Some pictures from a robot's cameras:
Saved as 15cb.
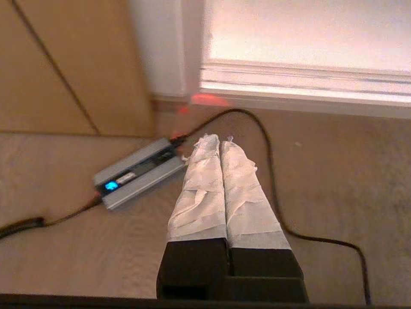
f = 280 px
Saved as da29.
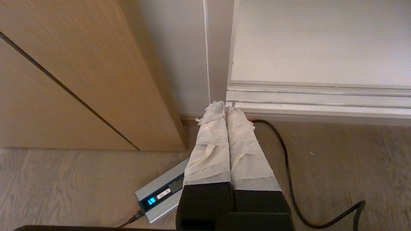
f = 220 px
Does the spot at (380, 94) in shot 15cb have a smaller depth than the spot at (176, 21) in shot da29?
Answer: no
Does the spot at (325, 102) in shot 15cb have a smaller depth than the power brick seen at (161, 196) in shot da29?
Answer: no
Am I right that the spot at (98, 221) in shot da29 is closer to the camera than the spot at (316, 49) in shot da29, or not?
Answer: yes
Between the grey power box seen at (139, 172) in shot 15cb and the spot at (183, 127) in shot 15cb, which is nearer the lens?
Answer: grey power box seen at (139, 172) in shot 15cb
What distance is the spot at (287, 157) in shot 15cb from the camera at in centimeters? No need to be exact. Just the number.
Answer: 79
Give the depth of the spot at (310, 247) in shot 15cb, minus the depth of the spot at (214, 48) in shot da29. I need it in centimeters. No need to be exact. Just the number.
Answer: 25
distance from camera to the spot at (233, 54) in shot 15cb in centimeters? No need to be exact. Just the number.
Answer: 84
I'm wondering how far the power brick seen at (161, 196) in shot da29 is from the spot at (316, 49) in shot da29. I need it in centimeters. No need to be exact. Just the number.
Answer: 73
